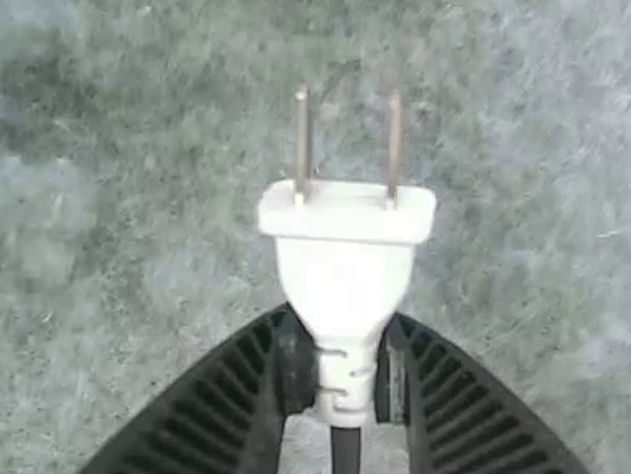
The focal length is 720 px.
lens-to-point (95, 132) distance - 0.191 m
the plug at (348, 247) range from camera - 0.110 m
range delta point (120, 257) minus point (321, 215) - 0.089 m
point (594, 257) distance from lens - 0.219 m
